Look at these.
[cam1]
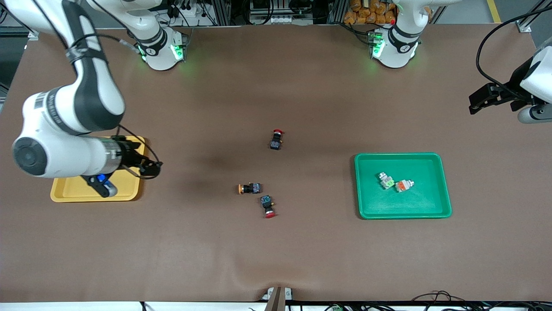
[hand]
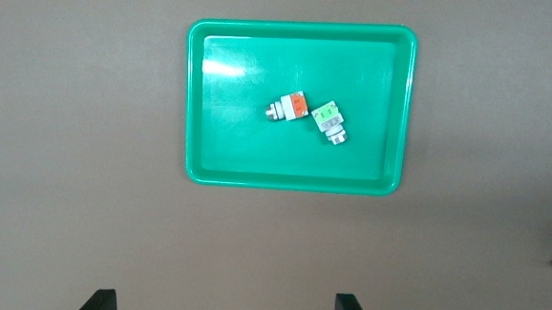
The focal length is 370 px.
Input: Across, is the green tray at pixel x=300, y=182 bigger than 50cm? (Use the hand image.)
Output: No
